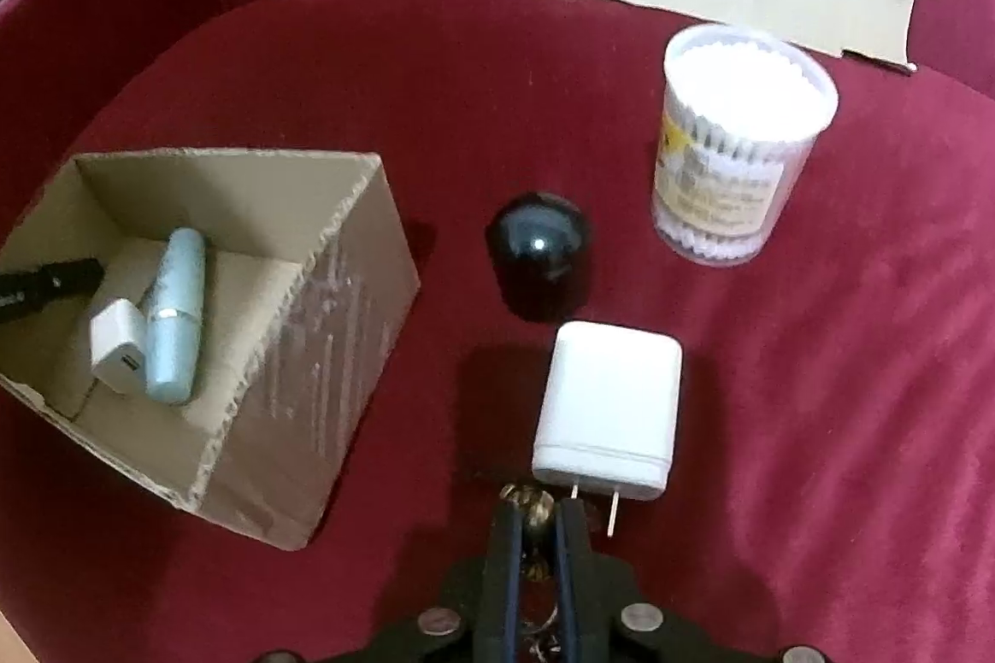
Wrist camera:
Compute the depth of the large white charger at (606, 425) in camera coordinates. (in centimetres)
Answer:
15.7 cm
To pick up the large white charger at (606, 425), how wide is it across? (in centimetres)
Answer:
4.2 cm
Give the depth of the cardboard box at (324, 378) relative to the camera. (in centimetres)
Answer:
14.9 cm
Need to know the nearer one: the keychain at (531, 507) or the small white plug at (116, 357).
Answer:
The keychain
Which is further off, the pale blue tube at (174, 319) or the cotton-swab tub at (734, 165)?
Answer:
The pale blue tube
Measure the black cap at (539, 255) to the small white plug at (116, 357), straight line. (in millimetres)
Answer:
183 mm
